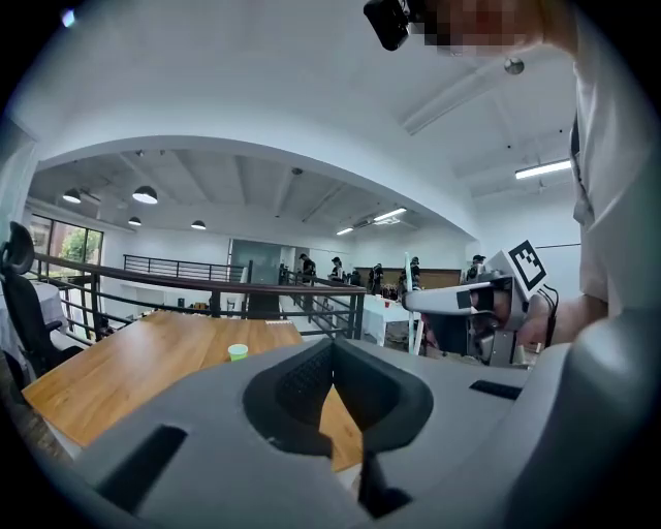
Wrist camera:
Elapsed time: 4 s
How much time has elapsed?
4 seconds have elapsed.
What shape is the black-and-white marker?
Square
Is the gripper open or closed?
Open
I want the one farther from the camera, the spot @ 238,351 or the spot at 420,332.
the spot at 420,332
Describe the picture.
A wide-angle view from a grey gripper shows a wooden table with a small green cup, dark railings, a person holding a device with a square marker, and other people in the background of a white-walled room.
